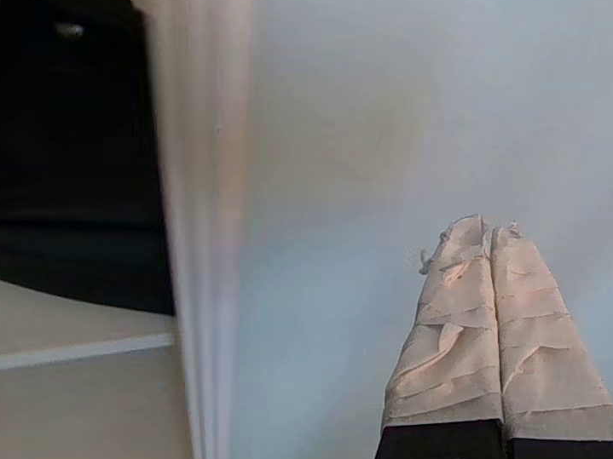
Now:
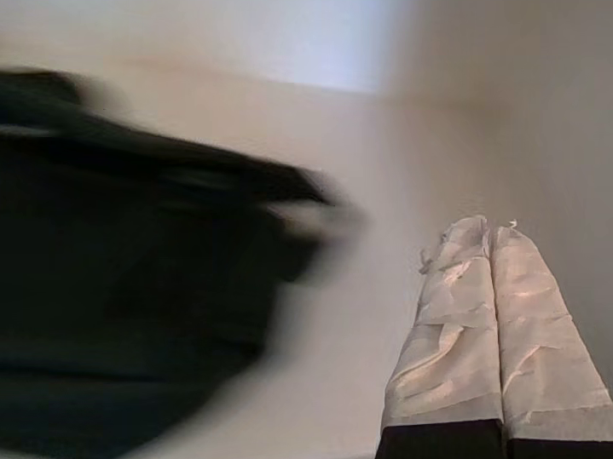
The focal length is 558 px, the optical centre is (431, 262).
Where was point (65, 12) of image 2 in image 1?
out of view
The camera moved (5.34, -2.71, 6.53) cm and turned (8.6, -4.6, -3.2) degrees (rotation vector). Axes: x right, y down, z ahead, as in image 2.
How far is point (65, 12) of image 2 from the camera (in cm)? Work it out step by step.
Same point in image 1: out of view, so can't triangulate
Estimated depth ≈ 57.2 cm
